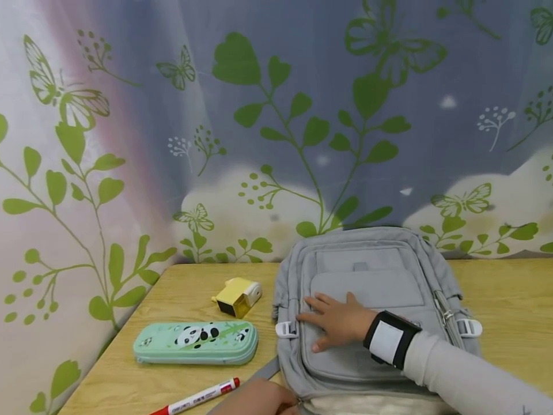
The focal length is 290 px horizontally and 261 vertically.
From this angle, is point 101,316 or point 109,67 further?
point 101,316

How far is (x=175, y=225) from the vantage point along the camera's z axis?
756 mm

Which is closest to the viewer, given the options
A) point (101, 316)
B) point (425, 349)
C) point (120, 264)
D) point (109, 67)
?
point (425, 349)

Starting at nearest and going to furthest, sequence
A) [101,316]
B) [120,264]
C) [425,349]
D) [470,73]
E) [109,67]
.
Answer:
[425,349] → [470,73] → [109,67] → [101,316] → [120,264]

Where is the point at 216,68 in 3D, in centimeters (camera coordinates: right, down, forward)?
(-9.7, -25.3, 48.8)

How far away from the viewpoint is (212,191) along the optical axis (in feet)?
2.132

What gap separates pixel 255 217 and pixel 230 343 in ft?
0.939

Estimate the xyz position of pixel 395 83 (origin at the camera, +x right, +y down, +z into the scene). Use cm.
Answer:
(20.1, -23.5, 47.4)

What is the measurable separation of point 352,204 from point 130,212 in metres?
0.505

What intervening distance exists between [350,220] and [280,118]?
316 mm

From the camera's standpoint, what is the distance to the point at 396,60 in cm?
45.4

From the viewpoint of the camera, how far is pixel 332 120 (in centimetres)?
51.7

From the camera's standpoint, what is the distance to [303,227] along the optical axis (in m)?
0.681

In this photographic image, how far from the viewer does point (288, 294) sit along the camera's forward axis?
577 millimetres

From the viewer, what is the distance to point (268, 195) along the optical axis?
628 millimetres

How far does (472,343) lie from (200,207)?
1.945 feet

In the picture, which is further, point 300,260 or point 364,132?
point 300,260

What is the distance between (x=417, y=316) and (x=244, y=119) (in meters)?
0.490

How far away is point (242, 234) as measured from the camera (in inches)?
28.27

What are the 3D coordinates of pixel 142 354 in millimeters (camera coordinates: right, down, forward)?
(-232, 285, 533)

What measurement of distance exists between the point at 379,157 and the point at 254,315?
0.442 m

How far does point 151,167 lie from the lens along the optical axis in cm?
65.8

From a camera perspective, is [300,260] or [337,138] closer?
[337,138]
